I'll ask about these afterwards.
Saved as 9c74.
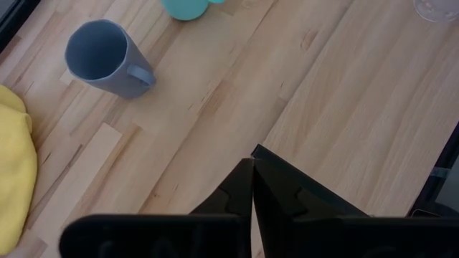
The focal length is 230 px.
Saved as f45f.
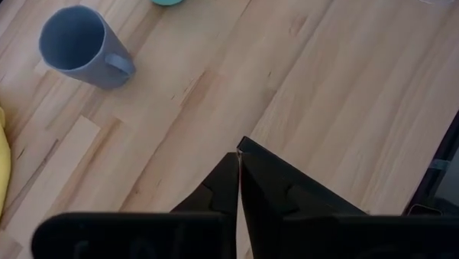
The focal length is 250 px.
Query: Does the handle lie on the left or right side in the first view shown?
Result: Left
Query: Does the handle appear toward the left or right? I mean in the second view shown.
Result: Left
